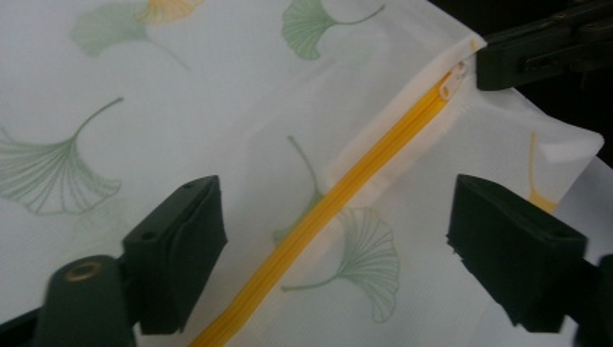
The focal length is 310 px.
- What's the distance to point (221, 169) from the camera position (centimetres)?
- Approximately 15.7 cm.
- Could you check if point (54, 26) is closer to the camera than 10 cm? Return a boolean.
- false
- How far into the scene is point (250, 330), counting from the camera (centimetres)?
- Somewhere near 13.1 cm.
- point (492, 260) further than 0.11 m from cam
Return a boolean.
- false
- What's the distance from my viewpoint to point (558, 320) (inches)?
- Close to 2.6 in.
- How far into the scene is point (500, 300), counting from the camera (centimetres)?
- Looks like 7.3 cm.
